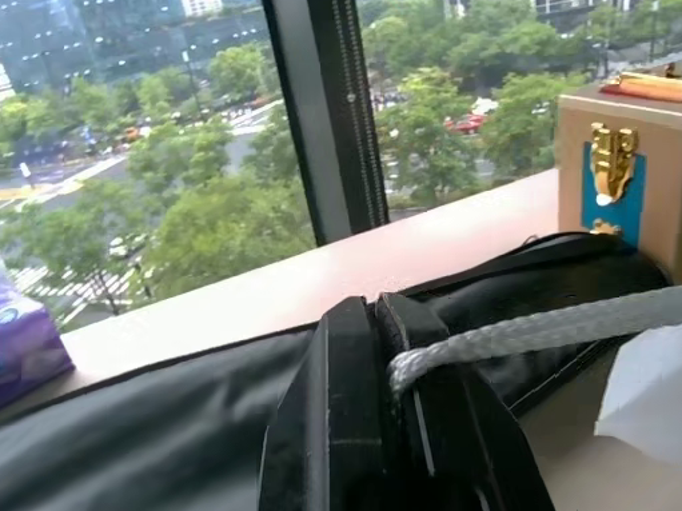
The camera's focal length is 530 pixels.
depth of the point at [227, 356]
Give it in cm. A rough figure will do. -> 32
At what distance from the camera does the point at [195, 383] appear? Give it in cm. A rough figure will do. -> 30
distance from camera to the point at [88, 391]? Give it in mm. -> 315
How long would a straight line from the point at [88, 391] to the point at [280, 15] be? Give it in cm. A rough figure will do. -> 68
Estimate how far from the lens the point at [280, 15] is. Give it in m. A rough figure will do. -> 0.82
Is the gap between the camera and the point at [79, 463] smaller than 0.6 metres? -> yes
